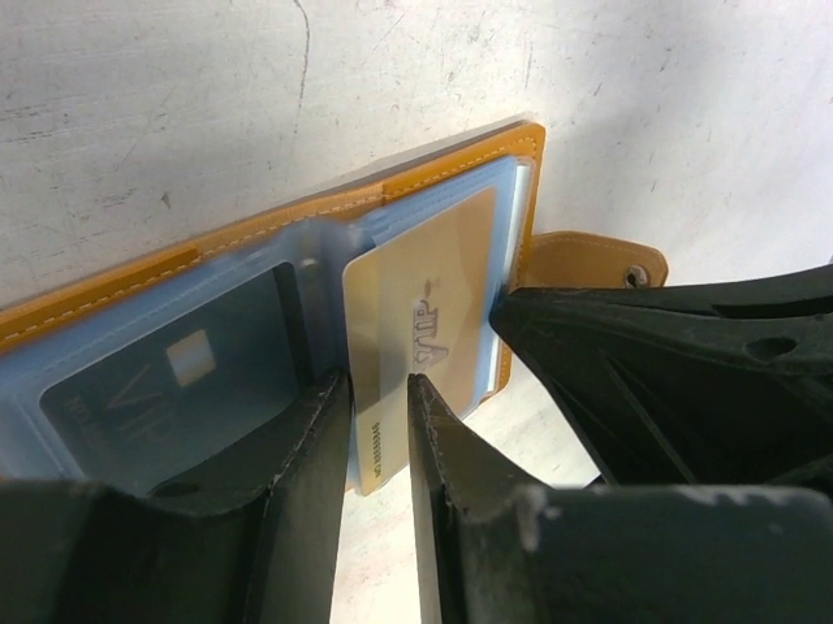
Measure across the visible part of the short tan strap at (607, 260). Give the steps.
Physical size ≈ 4.1 cm
Opposite edges: (529, 258), (666, 262)
Size in pixels = √((666 − 529)² + (262 − 258)²) = 137 px
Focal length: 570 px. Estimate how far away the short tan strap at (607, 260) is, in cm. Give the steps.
Depth = focal length × physical size / size in pixels = 570 × 4.1 / 137 = 17.1 cm
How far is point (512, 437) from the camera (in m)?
0.260
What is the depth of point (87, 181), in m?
0.094
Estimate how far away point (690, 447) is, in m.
0.147
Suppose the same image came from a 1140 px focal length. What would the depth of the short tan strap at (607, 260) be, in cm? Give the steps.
Depth = focal length × physical size / size in pixels = 1140 × 4.1 / 137 = 34.1 cm
